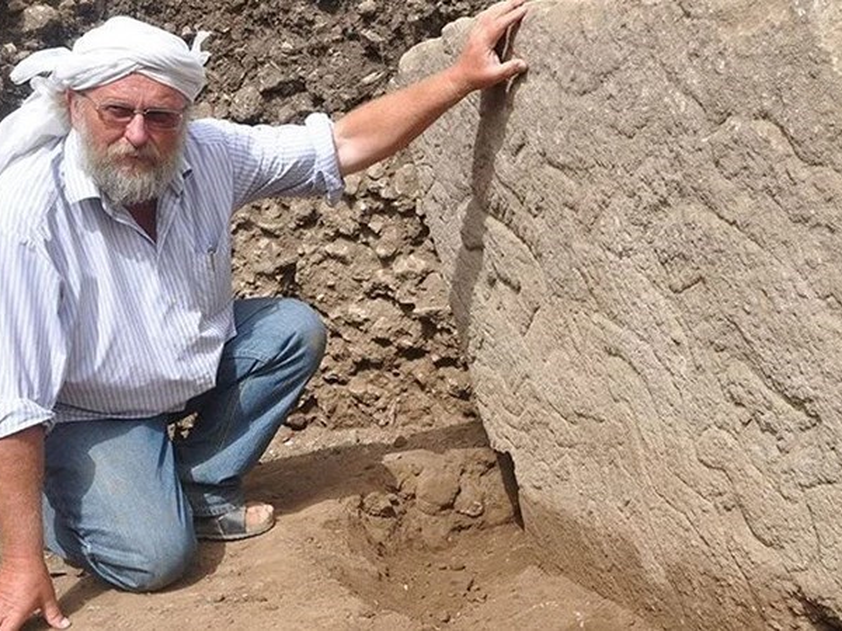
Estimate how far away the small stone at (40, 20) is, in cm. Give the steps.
Endpoints: (21, 18), (60, 18)
Actual size ≈ 11.1 cm
Apparent size = 60 - 21 = 39 px
Focal length ≈ 1310 px
Depth = focal length × actual size / apparent size = 1310 × 11.1 / 39 = 372.8 cm
